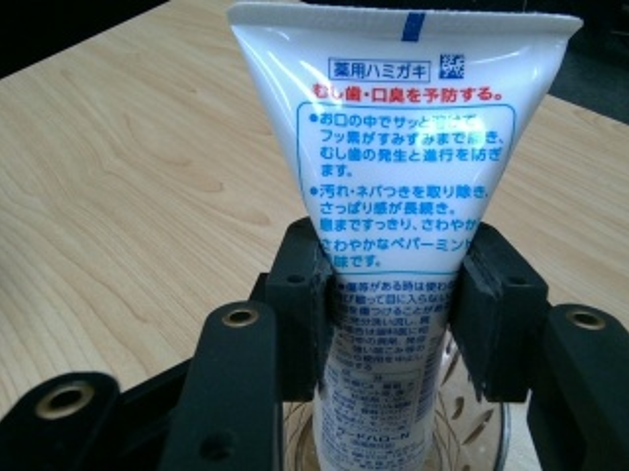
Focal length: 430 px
Operator: Where along the depth axis is point (297, 360), counting from the camera, in centimetres? Number only.
Robot: 7.8
Operator: Distance, point (116, 332) to point (297, 360), in centimetres? Number only.
Robot: 20.8
Operator: From the camera, how far is point (525, 328), in centimetres? Number only.
Robot: 7.2
